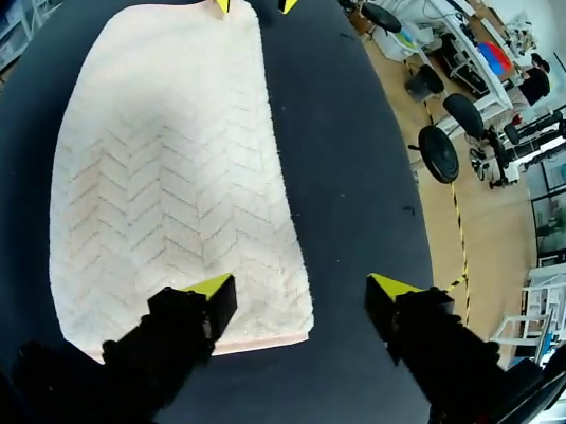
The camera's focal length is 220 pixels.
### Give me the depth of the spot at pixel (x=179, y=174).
Approximately 15.9 cm

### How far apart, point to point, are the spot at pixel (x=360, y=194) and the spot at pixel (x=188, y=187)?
Approximately 15.3 cm

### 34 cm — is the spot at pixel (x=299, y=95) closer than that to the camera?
Yes

